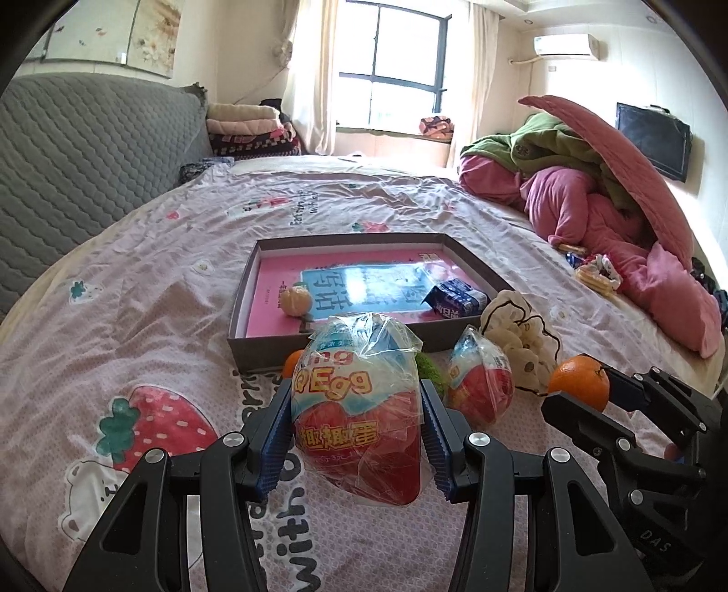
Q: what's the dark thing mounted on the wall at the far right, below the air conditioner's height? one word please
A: tv
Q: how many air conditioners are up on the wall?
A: there is one air conditioner.
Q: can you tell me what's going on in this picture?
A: a black gripper is holding a shiny red and clear wrapped package over a bed with a printed sheet, with a shallow box, some fruit and rumpled pink bedding around it.
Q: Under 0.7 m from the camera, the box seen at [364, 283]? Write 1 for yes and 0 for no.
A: 1
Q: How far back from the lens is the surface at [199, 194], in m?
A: 0.656
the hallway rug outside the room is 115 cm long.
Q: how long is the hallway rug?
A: 115 cm
